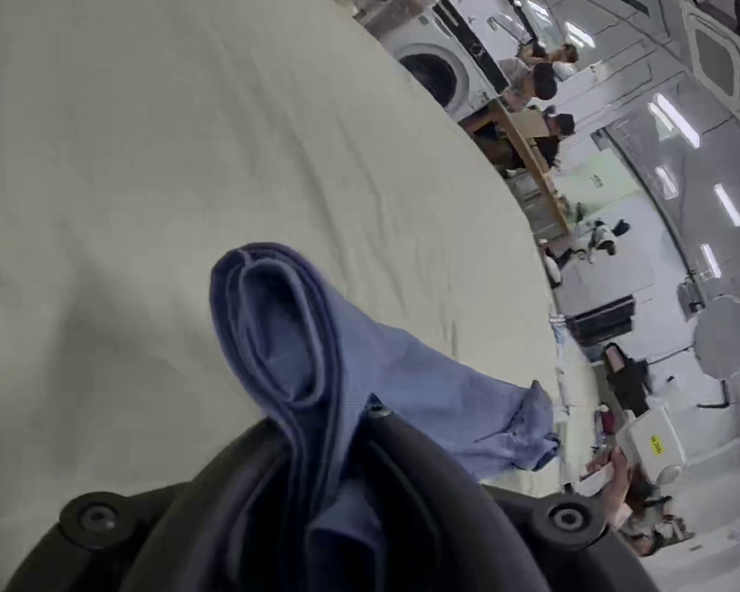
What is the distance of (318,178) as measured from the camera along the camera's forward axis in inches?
11.26

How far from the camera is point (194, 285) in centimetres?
16.8

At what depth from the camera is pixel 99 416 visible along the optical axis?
0.109m

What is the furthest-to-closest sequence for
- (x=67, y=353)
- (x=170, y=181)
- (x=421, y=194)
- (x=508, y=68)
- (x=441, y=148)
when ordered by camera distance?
(x=508, y=68)
(x=441, y=148)
(x=421, y=194)
(x=170, y=181)
(x=67, y=353)

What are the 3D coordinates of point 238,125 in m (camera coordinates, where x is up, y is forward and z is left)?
(0.140, 0.224, 0.108)

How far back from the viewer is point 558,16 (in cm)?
515.0

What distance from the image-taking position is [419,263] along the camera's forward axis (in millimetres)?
386

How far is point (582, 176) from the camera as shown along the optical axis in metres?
4.570

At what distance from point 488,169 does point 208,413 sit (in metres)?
1.222

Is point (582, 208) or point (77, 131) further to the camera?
point (582, 208)

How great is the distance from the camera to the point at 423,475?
0.075 metres

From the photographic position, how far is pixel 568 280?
181.58 inches

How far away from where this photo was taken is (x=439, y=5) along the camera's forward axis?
0.931 m

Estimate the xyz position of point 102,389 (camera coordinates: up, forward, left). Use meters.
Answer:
(-0.051, 0.114, 0.125)

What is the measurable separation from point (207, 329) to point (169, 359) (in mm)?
29

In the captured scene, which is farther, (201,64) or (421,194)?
(421,194)

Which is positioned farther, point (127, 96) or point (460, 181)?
point (460, 181)

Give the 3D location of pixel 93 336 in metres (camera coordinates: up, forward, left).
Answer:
(-0.026, 0.116, 0.132)

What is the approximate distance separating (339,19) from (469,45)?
2.847ft

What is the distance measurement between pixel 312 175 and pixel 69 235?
21.5 centimetres

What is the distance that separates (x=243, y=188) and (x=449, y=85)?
4.969 feet

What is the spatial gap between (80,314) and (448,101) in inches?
66.79

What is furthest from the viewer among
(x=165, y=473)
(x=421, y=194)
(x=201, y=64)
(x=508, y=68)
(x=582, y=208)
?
(x=582, y=208)
